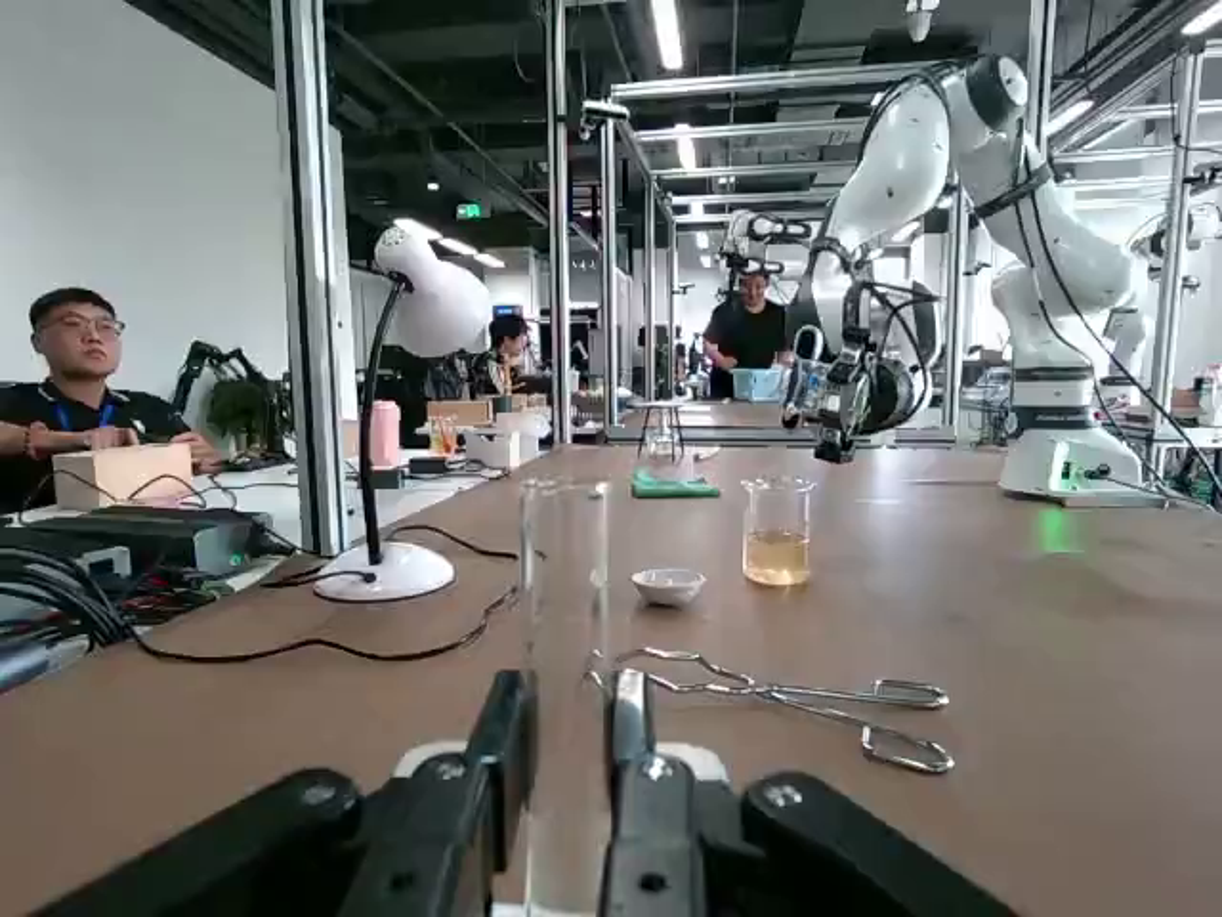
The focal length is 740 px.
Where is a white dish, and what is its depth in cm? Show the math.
Pixel: (673, 587)
Edges: (638, 588), (699, 588)
Size in the image = 699 - 638 = 61 px
Actual size: about 5.5 cm
Depth = focal length * actual size / size in the image = 740 * 5.5 / 61 = 66.7 cm
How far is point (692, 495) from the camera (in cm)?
125.3
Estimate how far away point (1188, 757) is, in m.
0.408
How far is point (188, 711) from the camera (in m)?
0.478
